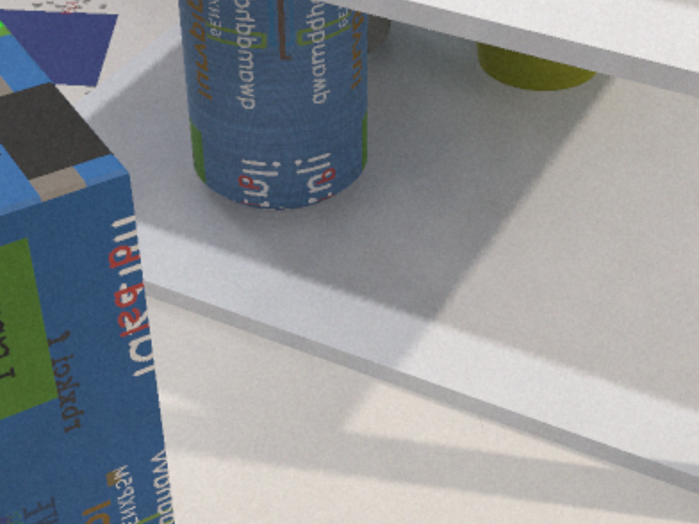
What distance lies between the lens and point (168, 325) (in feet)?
1.694

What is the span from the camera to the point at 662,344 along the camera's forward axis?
495mm

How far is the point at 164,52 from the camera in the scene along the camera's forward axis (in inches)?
25.70

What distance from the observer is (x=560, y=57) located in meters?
0.384

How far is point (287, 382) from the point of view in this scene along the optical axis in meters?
0.493

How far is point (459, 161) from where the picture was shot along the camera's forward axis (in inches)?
22.97

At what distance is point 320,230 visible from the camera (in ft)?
1.797

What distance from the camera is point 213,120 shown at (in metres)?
0.535
